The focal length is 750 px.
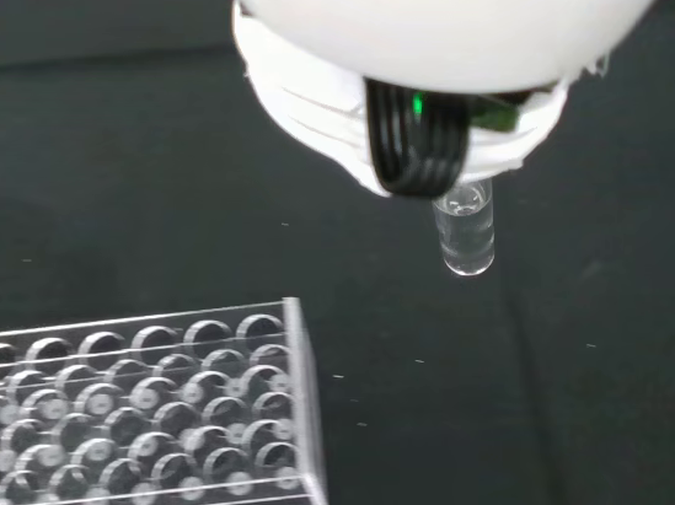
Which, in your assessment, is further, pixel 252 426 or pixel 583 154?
pixel 583 154

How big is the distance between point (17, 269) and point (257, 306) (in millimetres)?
145

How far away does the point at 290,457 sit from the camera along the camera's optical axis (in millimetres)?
378

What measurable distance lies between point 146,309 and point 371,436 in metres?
0.15

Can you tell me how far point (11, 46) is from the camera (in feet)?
1.72

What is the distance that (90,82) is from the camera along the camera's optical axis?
507 millimetres

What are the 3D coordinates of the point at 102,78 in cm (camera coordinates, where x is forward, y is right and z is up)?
(50.8, -15.8, 11.7)

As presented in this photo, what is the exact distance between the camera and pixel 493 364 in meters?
0.40

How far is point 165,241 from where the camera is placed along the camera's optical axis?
0.45 meters

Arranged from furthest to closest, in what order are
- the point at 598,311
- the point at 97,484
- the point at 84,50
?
the point at 84,50 > the point at 598,311 > the point at 97,484

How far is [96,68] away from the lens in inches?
20.18

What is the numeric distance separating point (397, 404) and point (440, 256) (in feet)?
0.30

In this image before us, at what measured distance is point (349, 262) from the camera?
17.04 inches

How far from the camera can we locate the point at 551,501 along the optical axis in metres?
0.36

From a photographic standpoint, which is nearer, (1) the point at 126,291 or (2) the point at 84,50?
(1) the point at 126,291

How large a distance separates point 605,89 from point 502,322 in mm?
180

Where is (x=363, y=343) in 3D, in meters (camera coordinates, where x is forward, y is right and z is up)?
(0.408, 0.014, -0.050)

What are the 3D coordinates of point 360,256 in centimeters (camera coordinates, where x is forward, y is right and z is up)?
(43.5, 1.4, -0.2)

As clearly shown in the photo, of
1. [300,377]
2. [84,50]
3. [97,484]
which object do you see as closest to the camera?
[300,377]

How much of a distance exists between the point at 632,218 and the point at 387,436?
193 mm

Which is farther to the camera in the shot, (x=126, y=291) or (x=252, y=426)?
(x=126, y=291)

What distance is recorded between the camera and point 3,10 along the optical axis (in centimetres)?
54.3

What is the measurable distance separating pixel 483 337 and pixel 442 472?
0.254 feet
